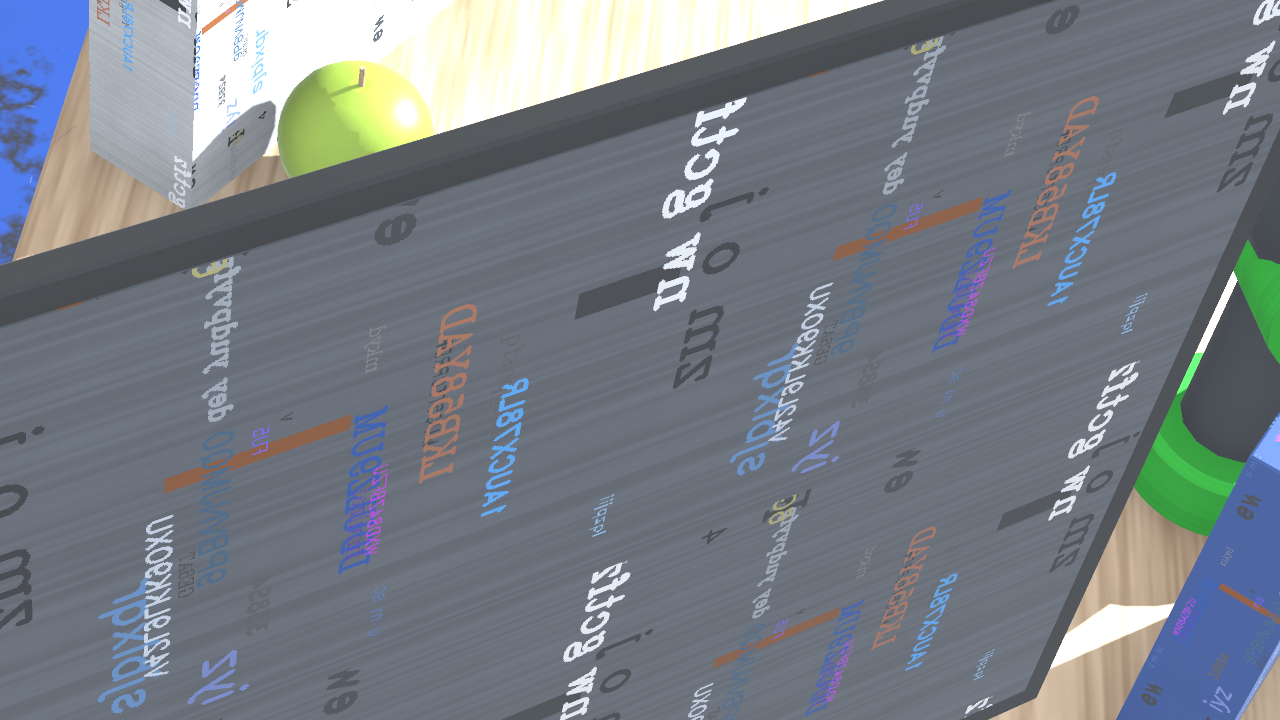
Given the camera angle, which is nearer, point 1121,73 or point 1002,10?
point 1002,10

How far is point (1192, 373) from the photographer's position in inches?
44.89

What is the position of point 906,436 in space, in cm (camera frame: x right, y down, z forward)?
(7.4, 2.1, 74.9)

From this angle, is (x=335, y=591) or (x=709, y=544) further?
(x=709, y=544)

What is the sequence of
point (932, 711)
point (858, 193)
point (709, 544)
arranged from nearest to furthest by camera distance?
point (858, 193) → point (709, 544) → point (932, 711)

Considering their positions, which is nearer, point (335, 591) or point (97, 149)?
point (335, 591)

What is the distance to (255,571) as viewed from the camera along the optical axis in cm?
62.5

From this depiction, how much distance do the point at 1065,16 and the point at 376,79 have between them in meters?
0.554

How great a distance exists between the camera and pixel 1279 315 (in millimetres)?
1021

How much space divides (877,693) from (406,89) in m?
0.400

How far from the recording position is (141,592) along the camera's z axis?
0.607m

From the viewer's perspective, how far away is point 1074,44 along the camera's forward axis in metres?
0.646

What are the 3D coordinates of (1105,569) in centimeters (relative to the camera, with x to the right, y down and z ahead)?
(19.2, 8.6, 110.8)

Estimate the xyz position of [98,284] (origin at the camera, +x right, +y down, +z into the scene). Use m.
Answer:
(-0.105, -0.015, 0.523)

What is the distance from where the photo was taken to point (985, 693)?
0.919 meters

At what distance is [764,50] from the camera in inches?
23.15

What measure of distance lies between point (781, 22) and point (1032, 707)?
39.6cm

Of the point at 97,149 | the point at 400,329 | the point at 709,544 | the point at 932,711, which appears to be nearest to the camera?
the point at 400,329

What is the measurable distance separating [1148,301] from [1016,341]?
0.049 metres

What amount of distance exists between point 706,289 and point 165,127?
546 mm

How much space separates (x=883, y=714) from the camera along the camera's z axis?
885 millimetres

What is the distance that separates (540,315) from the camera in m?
0.610

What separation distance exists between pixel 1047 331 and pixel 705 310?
0.141 meters
